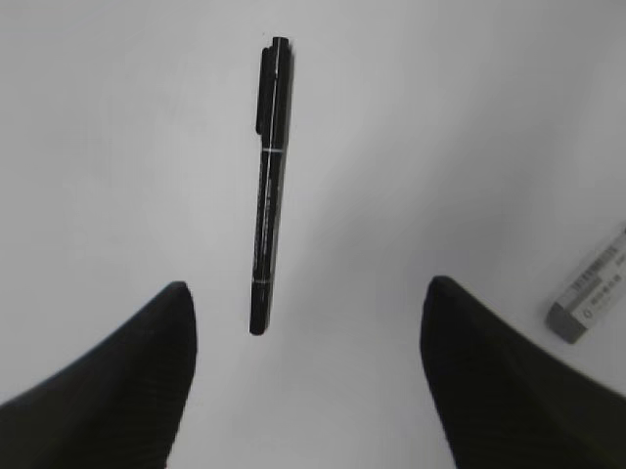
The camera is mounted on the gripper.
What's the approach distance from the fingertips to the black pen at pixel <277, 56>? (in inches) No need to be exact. ~5 in
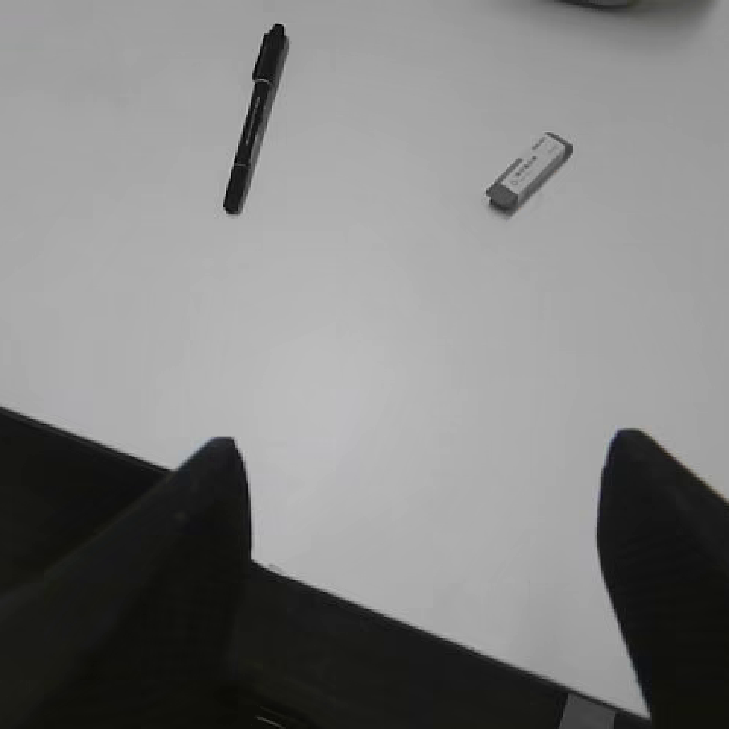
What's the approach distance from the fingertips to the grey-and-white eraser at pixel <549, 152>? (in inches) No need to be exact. ~12 in
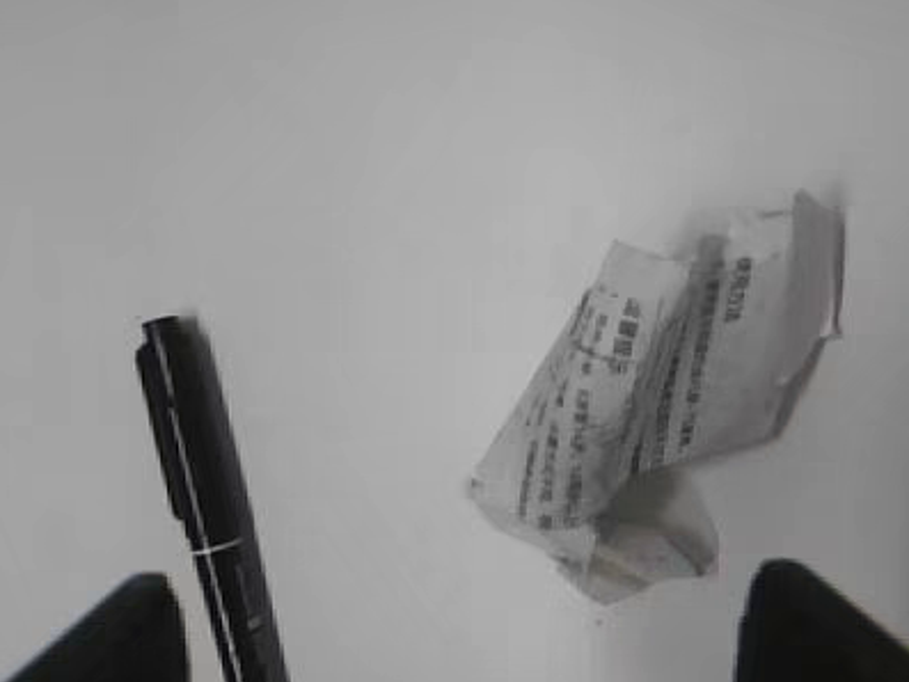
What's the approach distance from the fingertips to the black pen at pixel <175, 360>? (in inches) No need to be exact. ~5 in
